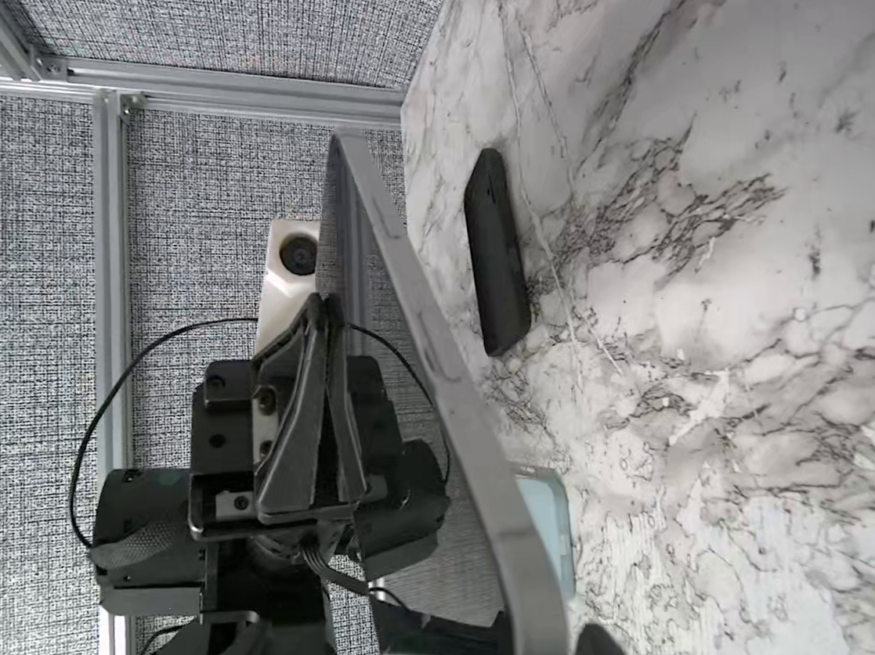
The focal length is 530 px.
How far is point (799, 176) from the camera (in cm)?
18.3
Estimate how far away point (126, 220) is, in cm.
70.1
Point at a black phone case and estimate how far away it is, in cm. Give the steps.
Pixel: (486, 199)
Endpoints: (481, 151), (509, 347)
Size in pixels = √((509 − 481)² + (347 − 151)²) = 198 px
Actual size ≈ 15.4 cm
Distance from the camera = focal length × actual size / size in pixels = 530 × 15.4 / 198 = 41.2 cm
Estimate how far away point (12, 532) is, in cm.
63.2
